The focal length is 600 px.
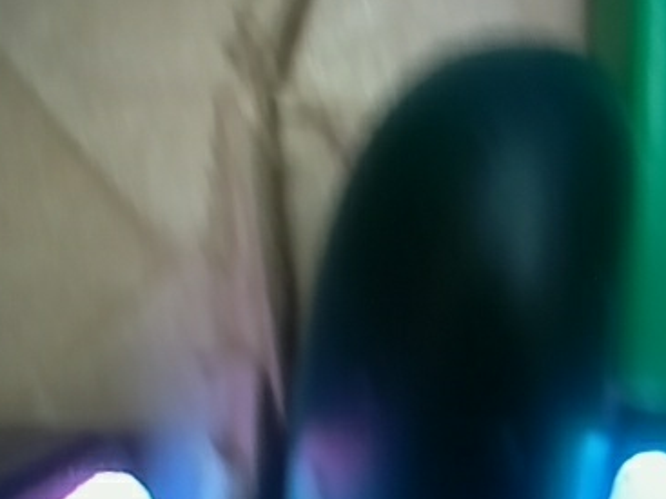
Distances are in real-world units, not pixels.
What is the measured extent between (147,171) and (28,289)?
19 millimetres

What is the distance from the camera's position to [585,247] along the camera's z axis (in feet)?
0.168

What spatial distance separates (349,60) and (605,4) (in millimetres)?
25

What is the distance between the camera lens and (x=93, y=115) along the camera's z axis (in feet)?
0.208

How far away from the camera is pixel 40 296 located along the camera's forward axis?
65mm

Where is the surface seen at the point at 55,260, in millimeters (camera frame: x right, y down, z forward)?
(-30, 1, 64)

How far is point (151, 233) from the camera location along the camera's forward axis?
2.47 inches

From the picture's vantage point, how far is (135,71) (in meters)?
0.063

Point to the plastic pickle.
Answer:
(463, 360)

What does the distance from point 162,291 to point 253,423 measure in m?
0.017

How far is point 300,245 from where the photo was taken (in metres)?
0.061

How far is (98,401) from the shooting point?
0.064 metres

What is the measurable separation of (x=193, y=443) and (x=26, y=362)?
0.021 meters

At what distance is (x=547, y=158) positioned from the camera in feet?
0.170

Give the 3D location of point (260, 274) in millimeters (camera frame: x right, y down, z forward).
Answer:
(-7, 3, 61)
